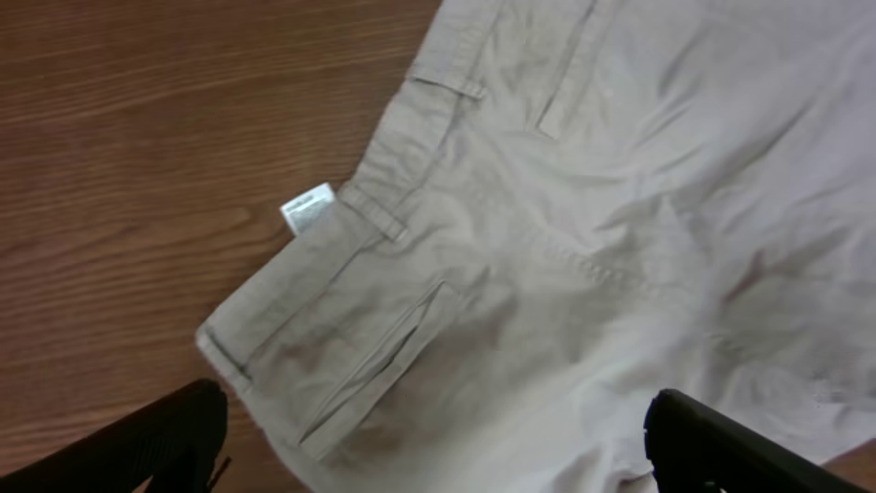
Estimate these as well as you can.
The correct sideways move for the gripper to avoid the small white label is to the right.
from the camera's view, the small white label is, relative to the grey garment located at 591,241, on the left.
